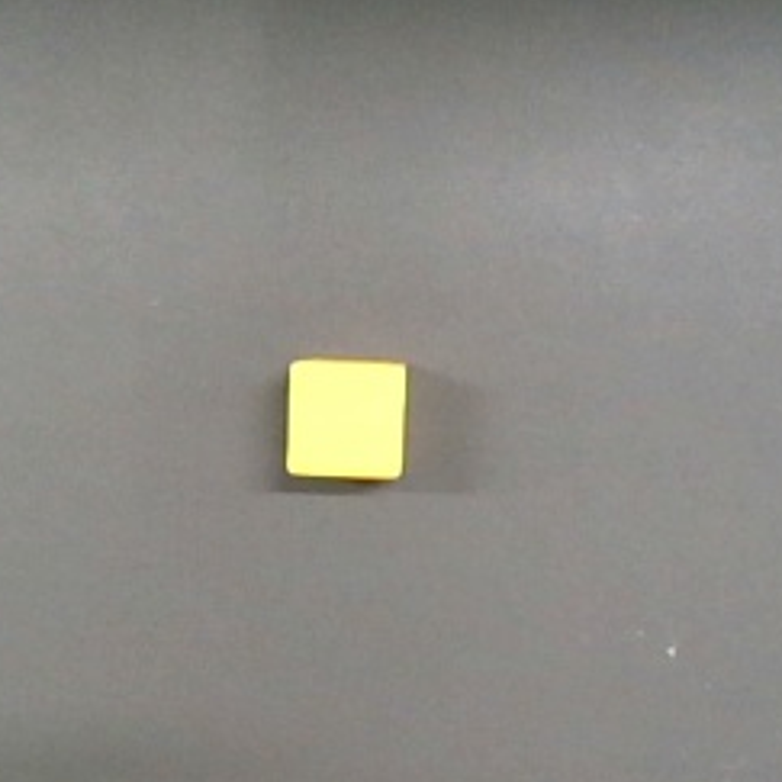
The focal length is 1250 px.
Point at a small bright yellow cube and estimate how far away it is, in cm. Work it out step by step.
Position in the image: (345, 410)
Endpoints: (288, 421), (403, 421)
Apparent size = 403 - 288 = 115 px
Actual size: about 5.1 cm
Distance from the camera = focal length * actual size / apparent size = 1250 * 5.1 / 115 = 55.4 cm
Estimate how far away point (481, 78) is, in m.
0.57
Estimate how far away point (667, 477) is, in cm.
59.5
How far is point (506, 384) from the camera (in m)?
0.59
